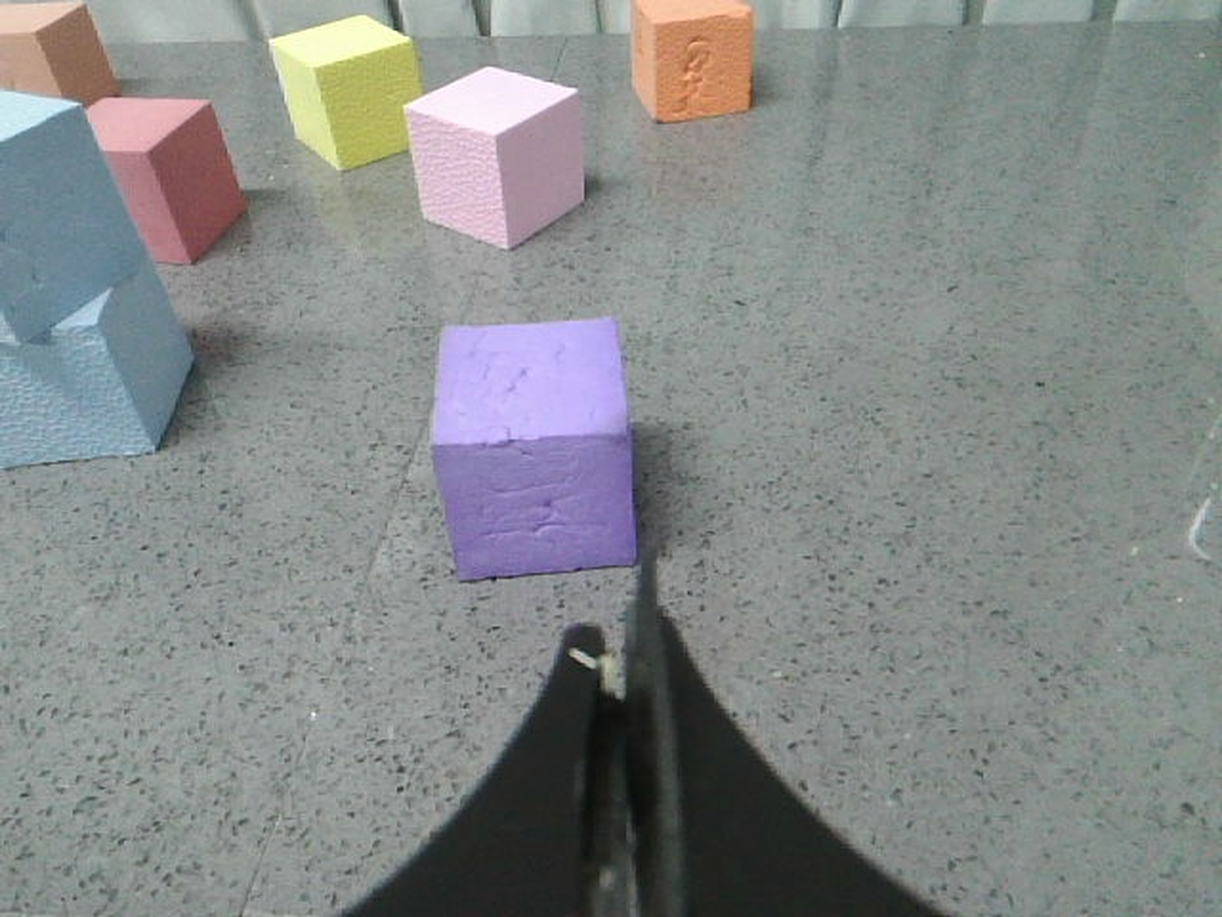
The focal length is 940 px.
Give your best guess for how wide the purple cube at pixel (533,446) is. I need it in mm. ~57 mm.
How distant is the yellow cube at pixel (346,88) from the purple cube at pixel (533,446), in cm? ~33.6 cm.
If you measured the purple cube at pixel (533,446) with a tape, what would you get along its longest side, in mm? ~81 mm.
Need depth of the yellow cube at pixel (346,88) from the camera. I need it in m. ~0.518 m.
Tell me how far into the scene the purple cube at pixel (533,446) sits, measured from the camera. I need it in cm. ~27.1 cm.
